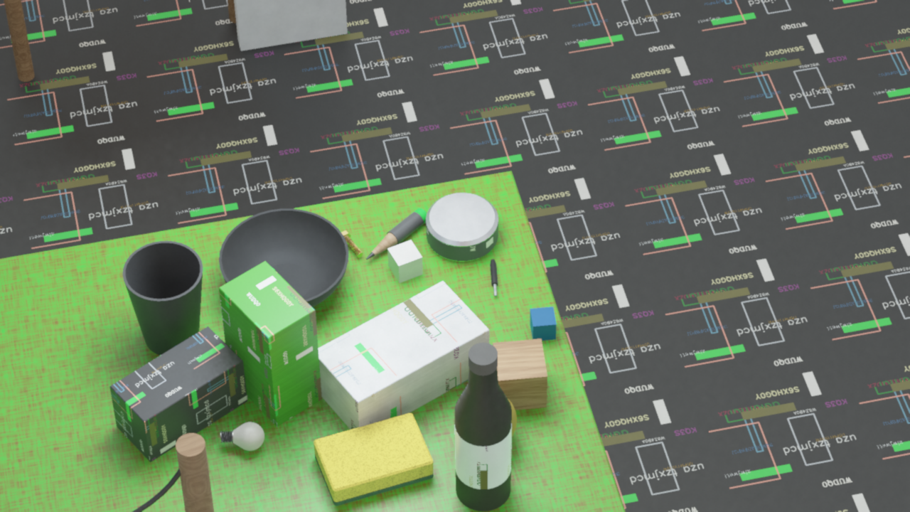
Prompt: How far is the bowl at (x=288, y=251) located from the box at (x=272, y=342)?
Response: 0.3 m.

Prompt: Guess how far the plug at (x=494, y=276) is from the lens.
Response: 3.0 m.

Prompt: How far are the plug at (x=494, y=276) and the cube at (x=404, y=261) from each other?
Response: 0.1 m.

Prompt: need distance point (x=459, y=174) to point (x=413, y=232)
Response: 1.2 m.

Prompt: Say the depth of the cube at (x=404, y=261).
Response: 3.0 m.

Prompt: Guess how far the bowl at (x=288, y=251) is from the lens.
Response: 3.1 m.

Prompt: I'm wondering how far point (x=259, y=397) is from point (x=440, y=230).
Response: 0.3 m.

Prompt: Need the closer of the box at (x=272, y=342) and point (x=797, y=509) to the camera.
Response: The box at (x=272, y=342).

